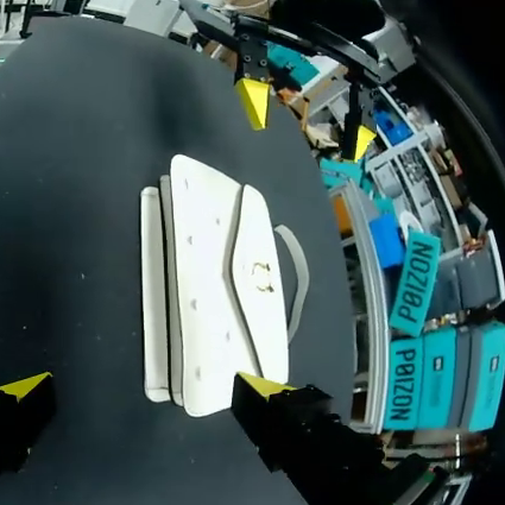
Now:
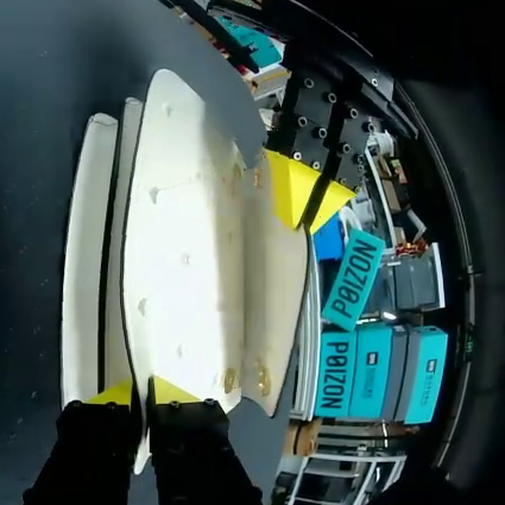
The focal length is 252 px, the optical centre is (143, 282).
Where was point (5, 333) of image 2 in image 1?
[122, 293]
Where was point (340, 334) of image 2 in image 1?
[407, 341]
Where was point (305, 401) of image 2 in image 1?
[375, 413]
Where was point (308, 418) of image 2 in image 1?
[377, 432]
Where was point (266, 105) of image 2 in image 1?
[322, 118]
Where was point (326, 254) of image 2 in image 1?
[388, 261]
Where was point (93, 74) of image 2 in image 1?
[159, 136]
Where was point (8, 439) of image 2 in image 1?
[115, 359]
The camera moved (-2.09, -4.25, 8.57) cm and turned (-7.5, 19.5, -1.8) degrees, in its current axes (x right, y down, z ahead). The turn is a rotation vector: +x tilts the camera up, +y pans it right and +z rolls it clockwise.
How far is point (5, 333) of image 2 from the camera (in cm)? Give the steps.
In image 1: (122, 293)
Lens distortion: too large to triangulate
Depth ≈ 10.2 cm
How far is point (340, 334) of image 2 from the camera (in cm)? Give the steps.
In image 1: (407, 341)
Lens distortion: too large to triangulate
Depth ≈ 69.8 cm
